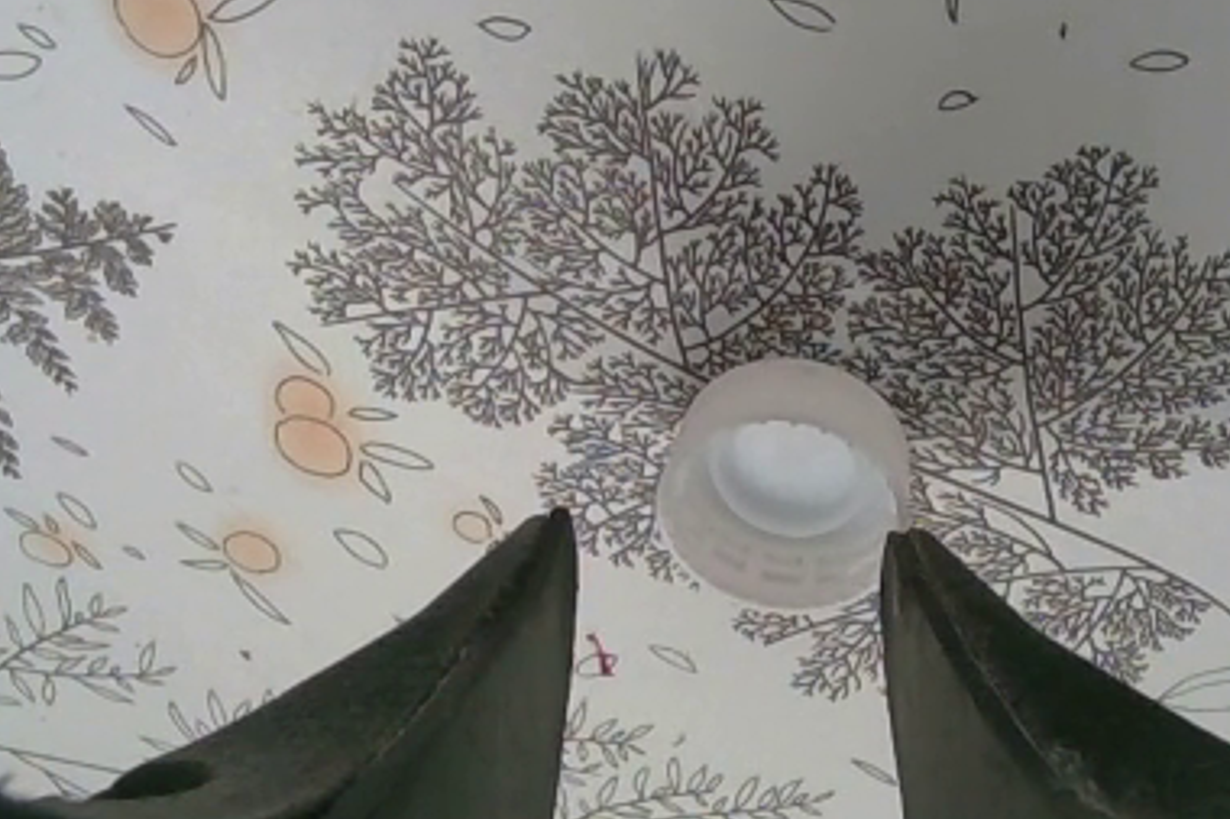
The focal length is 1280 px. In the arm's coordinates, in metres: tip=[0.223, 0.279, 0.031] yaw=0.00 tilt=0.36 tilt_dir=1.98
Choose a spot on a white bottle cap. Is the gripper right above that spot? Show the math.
White bottle cap: at (781, 493)
Where the gripper would land: (745, 476)
Gap right in the image ≈ 0.004 m
Gap up in the image ≈ -0.003 m
Image right, in the arm's axes = (cos(yaw), sin(yaw)) = (cos(0.00), sin(0.00)) = (1.000, 0.000)
Image up, in the arm's axes = (-sin(yaw), cos(yaw)) = (0.000, 1.000)
Move = gap right · image right + gap up · image up = 0.004 · (1.000, 0.000) + (-0.003) · (0.000, 1.000) = (0.004, -0.003) m
New position = tip + move = (0.223, 0.279) + (0.004, -0.003) = (0.227, 0.276) m
Length of the move = √(0.004² + (-0.003)²) = 0.005 m
Lined up (within 0.02 m)? 0.005 < 0.02, so yes
